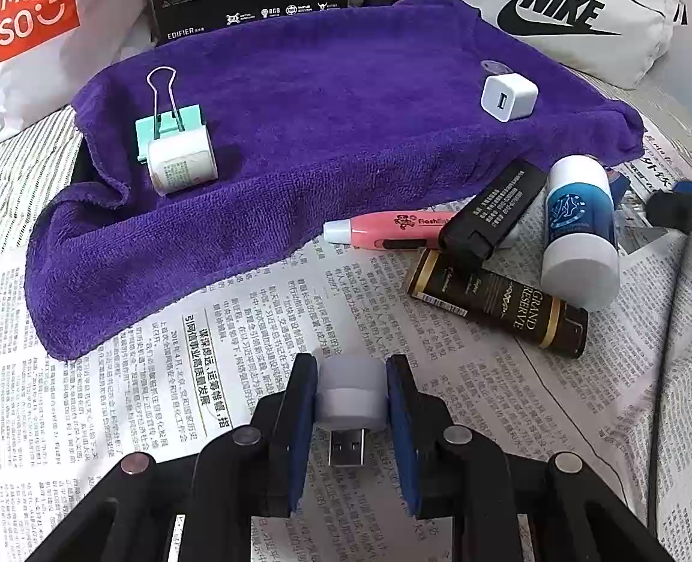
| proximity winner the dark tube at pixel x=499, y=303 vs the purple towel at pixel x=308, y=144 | the dark tube |
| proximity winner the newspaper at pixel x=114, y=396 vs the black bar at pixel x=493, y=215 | the newspaper |
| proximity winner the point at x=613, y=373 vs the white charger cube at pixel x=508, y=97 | the point at x=613, y=373 |
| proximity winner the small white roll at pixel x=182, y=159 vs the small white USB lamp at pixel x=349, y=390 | the small white USB lamp |
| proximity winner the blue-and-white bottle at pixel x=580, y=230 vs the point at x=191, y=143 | the blue-and-white bottle at pixel x=580, y=230 |
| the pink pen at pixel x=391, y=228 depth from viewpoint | 6.0 in |
